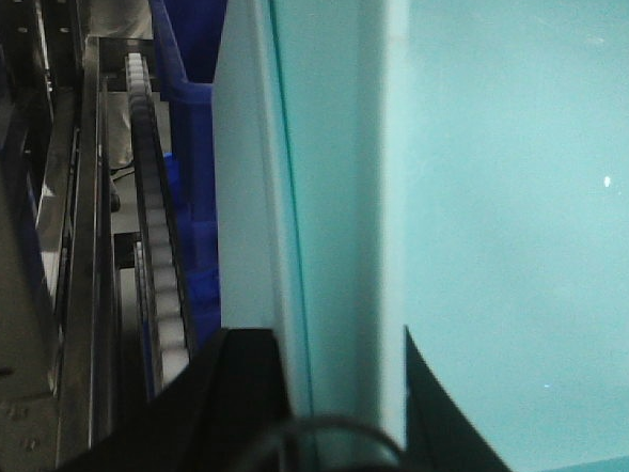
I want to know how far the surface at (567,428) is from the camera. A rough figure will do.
Relative to the camera, the surface at (567,428) sits at a depth of 22 cm.
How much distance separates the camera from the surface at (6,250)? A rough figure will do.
Measured from the camera, the surface at (6,250) is 27 cm away.
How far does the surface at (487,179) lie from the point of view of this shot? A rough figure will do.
The distance from the camera to the surface at (487,179) is 20 cm.
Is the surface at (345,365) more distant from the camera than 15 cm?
No
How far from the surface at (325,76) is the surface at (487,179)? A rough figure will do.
As the crow flies, the surface at (487,179) to the surface at (325,76) is 13 cm.
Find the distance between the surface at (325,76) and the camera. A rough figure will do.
The estimated depth of the surface at (325,76) from the camera is 9 cm.
